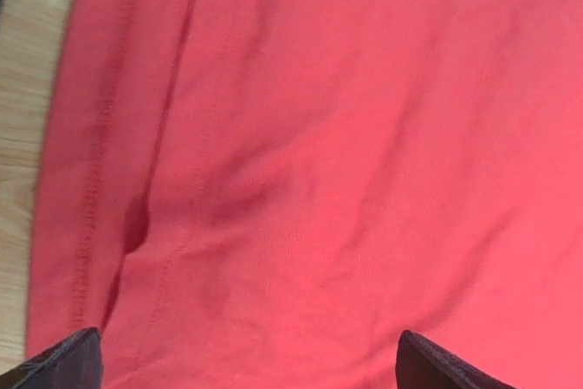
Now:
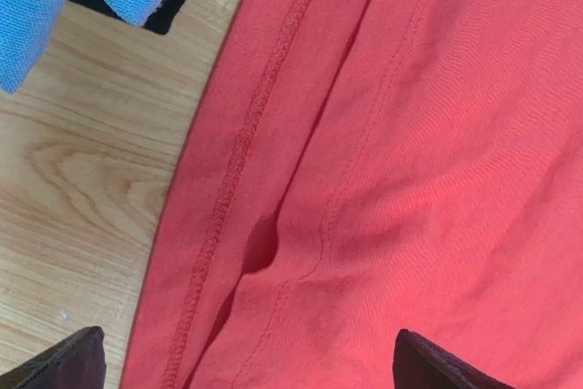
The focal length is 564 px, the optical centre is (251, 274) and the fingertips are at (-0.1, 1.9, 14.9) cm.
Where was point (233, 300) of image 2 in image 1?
[120, 280]
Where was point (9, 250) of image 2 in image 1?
out of view
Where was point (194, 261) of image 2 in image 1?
[74, 249]
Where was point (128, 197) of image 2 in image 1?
out of view
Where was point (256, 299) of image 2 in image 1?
[142, 276]
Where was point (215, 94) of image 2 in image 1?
[64, 89]
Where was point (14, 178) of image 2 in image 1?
out of view
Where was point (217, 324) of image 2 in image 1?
[109, 305]
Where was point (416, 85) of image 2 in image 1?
[256, 58]
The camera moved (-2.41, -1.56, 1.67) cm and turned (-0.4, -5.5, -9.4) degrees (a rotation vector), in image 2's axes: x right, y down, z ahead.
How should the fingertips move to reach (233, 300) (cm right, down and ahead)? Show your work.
Same point in image 1: (120, 280)
Lens distortion: small
With the camera's turn undone = (120, 280) rotated by (0.4, 5.5, 9.4) degrees = (177, 259)
Shift in x = 177 - 233 = -56 px
Pixels from centre = 177 - 251 = -74 px
Depth = (focal length * move right - pixels from centre * move ahead) / shift = (564 * (-2.41) - (-74) * 1.67) / (-56) = (-1359.24 - (-123.58)) / (-56) = -1235.66 / (-56) = 22.1 cm
Right of the camera = (x - centre x) * depth / focal length = (233 - 251) * 22.1 / 564 = -0.7 cm
Down from the camera = (y - centre y) * depth / focal length = (300 - 274) * 22.1 / 564 = 1.0 cm
From the fingertips = (right, down, depth) - fingertips = (-0.7, 1.0, 22.1) - (-0.1, 1.9, 14.9) = (-0.6, -0.9, 7.2) cm
Would closing now pinch that exact spot? no
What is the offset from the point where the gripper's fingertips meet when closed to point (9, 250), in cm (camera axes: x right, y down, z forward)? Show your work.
Same point in image 1: out of view, so can't triangulate
Estimated depth: about 18.2 cm
Right of the camera = (x - centre x) * depth / focal length = (9 - 251) * 18.2 / 564 = -7.8 cm
Down from the camera = (y - centre y) * depth / focal length = (250 - 274) * 18.2 / 564 = -0.8 cm
From the fingertips = (right, down, depth) - fingertips = (-7.8, -0.8, 18.2) - (-0.1, 1.9, 14.9) = (-7.7, -2.7, 3.3) cm
Would closing now pinch that exact spot? no
